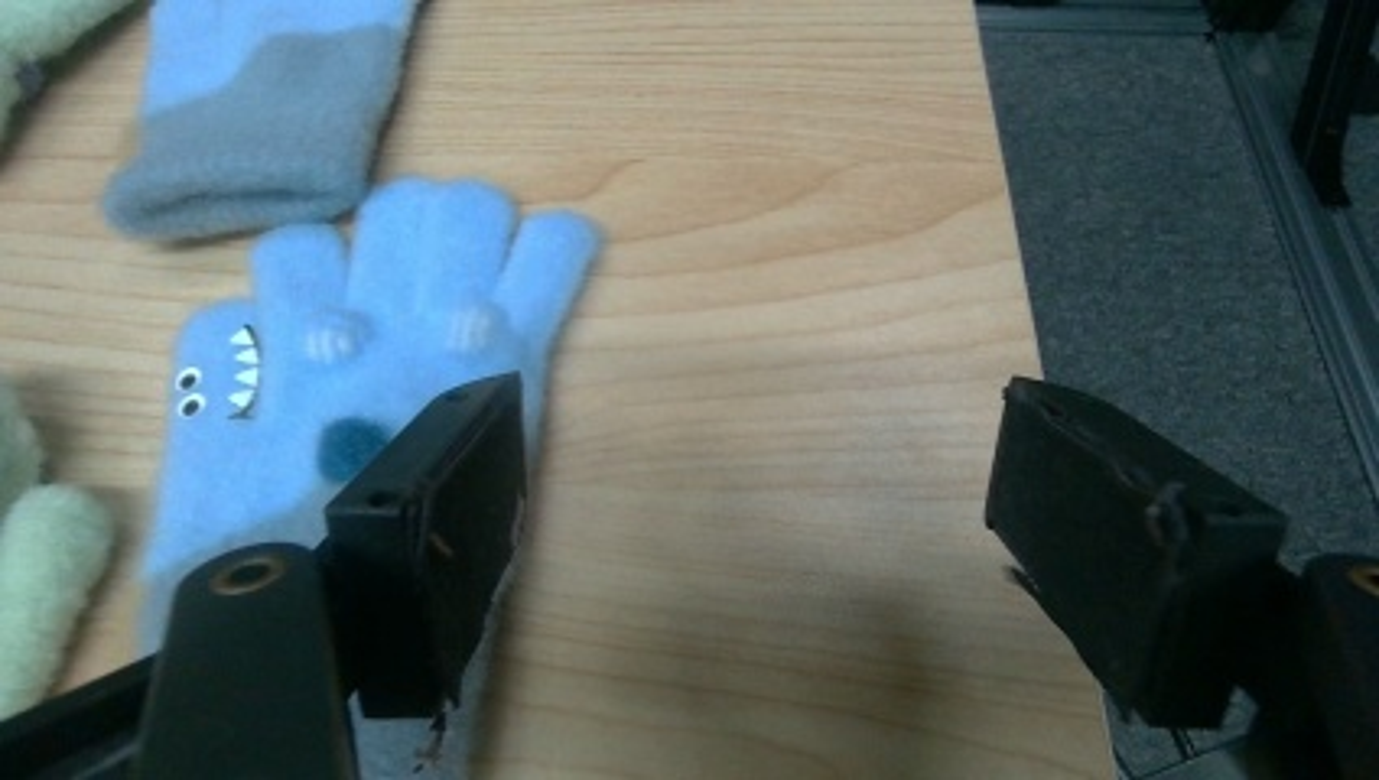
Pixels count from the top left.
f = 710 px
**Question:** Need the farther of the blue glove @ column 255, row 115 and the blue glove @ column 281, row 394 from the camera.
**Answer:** the blue glove @ column 255, row 115

